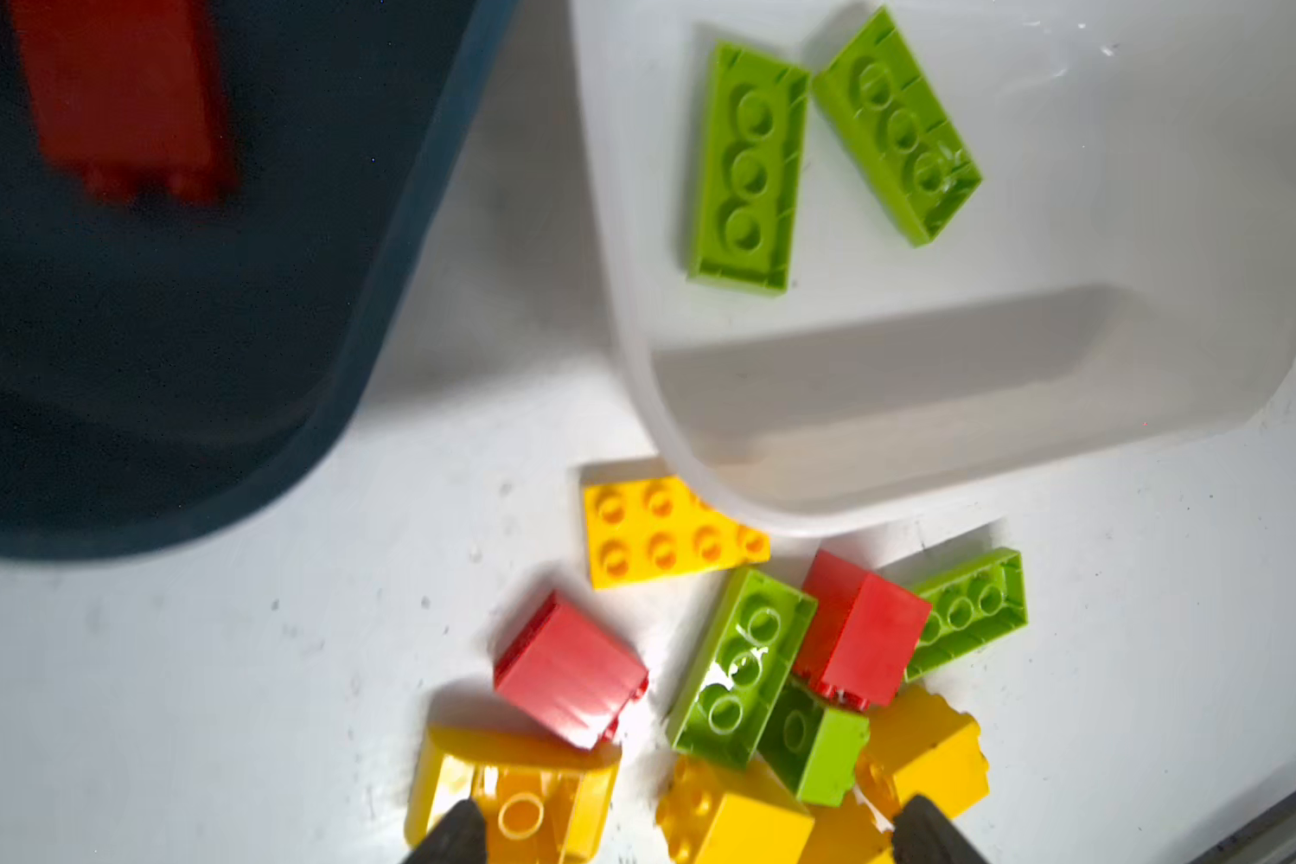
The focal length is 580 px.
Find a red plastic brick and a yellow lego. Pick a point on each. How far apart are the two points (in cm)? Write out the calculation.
Red plastic brick: pixel (566, 672), depth ≈ 18.3 cm
Yellow lego: pixel (538, 784), depth ≈ 18.0 cm
Difference in the image plane ≈ 3.2 cm
Depth difference = 18.3 − 18.0 = 0.3 cm
Distance = √(difference in the image plane² + depth difference²) = √(3.2² + 0.3²) = 3.2 cm
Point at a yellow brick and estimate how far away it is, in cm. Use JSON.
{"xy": [659, 532], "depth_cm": 19.3}
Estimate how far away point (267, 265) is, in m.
0.15
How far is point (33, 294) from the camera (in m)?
0.14
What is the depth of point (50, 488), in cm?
11.0
